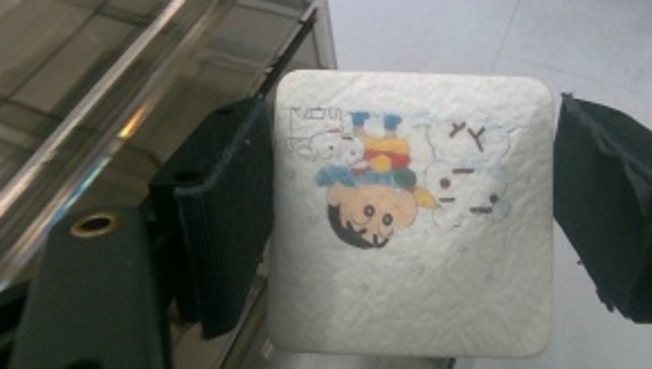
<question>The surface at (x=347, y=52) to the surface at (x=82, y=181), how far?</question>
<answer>6.7 inches.</answer>
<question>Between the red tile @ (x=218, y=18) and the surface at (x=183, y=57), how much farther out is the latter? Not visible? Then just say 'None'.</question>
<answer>None</answer>
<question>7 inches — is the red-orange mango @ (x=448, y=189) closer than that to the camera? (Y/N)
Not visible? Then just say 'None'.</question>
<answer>None</answer>
